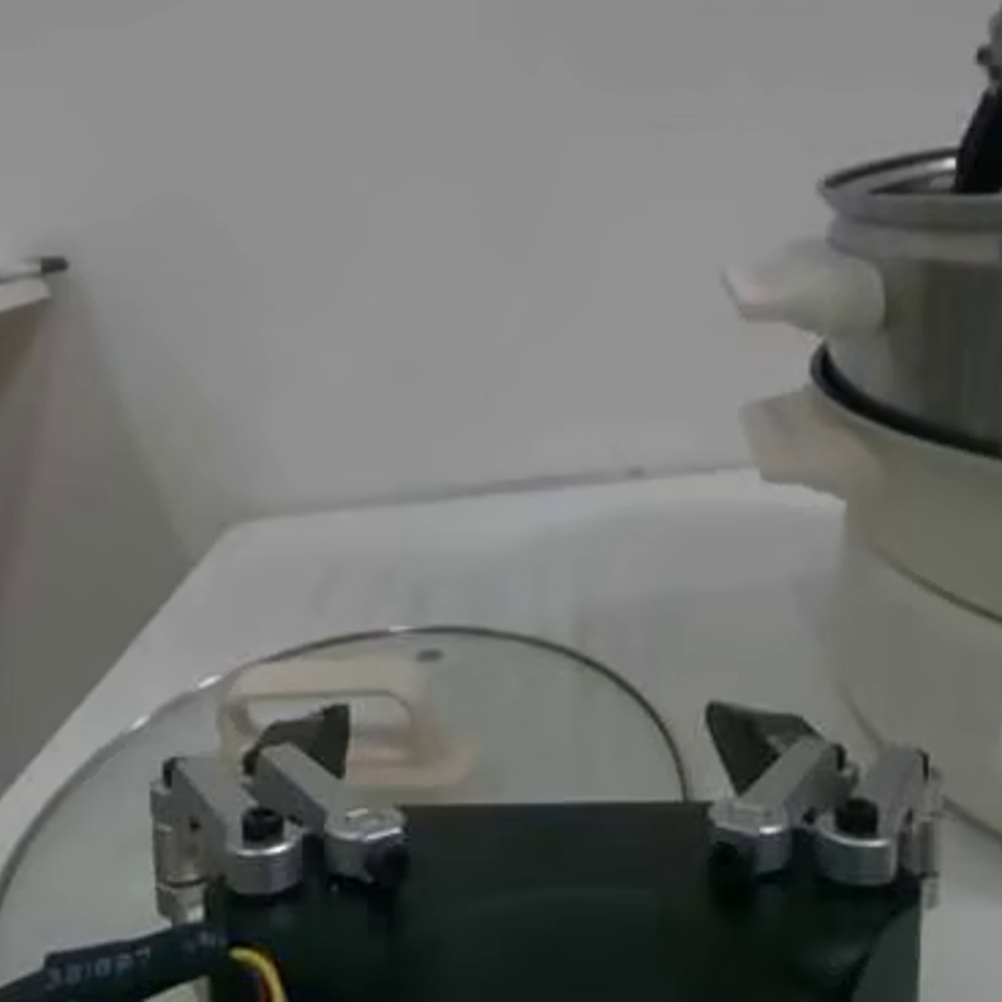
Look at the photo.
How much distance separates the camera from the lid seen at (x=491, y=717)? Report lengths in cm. Depth: 42.0 cm.
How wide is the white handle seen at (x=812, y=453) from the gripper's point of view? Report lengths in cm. I'd put it at 3.3 cm.
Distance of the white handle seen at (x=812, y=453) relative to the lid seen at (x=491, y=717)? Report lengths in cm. Around 19.1 cm, point to point.
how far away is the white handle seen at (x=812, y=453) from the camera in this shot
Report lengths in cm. Depth: 32.4 cm.
